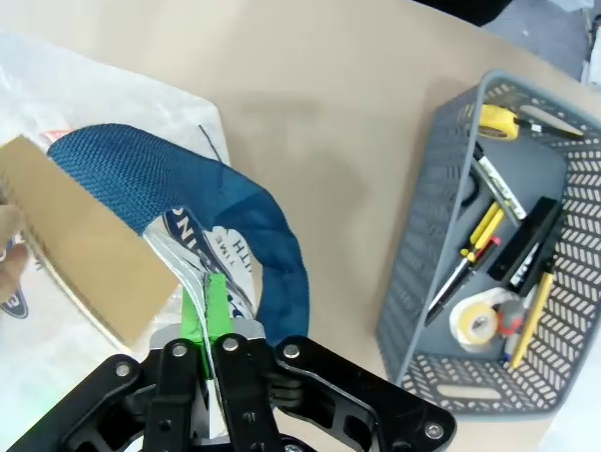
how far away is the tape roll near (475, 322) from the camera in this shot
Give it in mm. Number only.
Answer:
325
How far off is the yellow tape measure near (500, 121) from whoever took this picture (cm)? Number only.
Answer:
25.5
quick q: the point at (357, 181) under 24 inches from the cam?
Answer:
yes
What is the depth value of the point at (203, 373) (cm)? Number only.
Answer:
9.9
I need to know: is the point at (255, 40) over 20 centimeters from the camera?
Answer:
yes
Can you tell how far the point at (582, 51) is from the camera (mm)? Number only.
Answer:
946
